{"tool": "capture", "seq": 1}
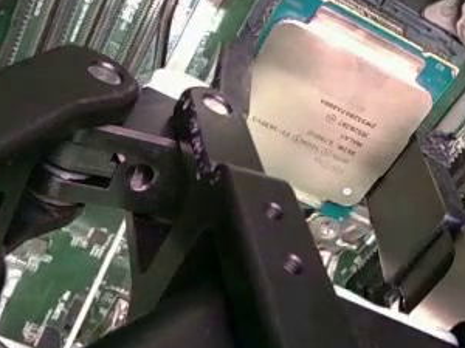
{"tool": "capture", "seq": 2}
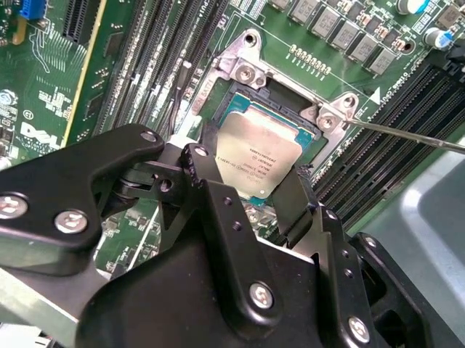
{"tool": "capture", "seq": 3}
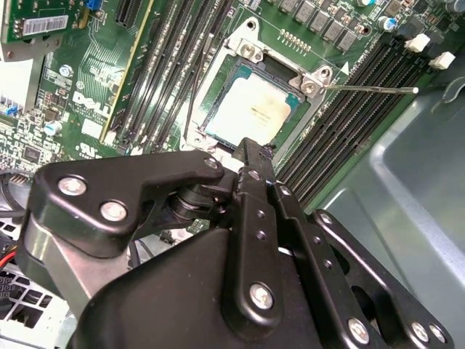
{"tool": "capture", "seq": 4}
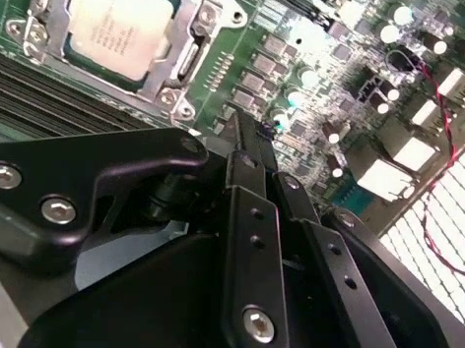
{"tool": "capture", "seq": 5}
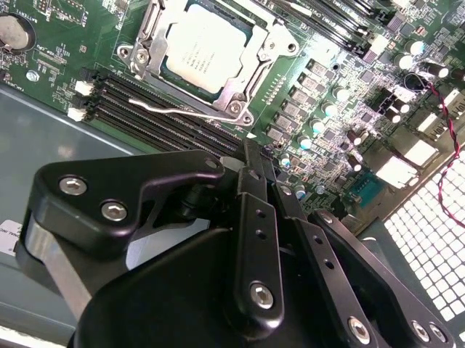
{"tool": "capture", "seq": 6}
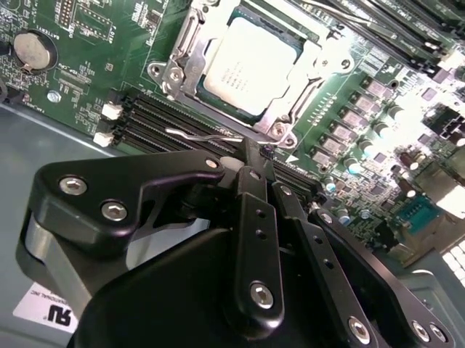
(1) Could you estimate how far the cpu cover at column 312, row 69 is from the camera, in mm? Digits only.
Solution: 161
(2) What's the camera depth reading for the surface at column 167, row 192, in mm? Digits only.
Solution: 94
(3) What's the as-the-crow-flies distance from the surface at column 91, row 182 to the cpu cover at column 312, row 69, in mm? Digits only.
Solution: 134
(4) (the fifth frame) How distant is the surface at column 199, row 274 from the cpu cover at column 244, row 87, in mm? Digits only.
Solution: 147
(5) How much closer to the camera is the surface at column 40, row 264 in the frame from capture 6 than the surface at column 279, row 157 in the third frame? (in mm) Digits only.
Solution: 143
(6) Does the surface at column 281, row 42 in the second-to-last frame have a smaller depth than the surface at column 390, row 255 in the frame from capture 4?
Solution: no
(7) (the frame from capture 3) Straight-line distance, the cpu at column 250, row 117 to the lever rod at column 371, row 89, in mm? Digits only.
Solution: 76
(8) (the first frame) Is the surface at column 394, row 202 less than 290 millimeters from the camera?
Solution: yes
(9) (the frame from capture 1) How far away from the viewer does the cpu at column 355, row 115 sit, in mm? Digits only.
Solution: 143
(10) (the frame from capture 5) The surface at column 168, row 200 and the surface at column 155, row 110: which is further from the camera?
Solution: surface at column 155, row 110
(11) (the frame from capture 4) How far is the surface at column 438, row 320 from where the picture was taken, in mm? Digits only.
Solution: 91
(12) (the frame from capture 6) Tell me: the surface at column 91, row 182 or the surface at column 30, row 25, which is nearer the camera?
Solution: surface at column 91, row 182
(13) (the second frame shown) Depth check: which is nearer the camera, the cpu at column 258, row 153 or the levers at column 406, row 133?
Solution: levers
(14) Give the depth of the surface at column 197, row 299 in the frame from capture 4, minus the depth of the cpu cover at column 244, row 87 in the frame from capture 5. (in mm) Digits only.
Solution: -118
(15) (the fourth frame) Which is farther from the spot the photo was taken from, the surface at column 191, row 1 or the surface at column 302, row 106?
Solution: surface at column 302, row 106
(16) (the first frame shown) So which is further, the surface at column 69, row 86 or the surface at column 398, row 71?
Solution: surface at column 398, row 71
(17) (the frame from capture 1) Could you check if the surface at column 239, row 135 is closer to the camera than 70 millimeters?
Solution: no
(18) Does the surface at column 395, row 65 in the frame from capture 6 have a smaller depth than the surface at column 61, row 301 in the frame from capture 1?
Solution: yes
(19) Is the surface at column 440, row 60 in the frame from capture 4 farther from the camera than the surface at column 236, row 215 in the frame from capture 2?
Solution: yes
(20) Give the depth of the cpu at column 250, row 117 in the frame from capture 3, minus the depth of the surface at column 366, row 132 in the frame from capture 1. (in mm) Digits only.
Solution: 48
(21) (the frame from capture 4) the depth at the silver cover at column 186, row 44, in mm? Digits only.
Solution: 183
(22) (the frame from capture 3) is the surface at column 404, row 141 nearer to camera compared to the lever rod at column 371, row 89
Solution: no
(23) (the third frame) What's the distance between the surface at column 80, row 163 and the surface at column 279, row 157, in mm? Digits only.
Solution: 162
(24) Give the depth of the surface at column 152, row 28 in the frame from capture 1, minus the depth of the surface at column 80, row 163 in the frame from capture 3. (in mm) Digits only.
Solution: 79
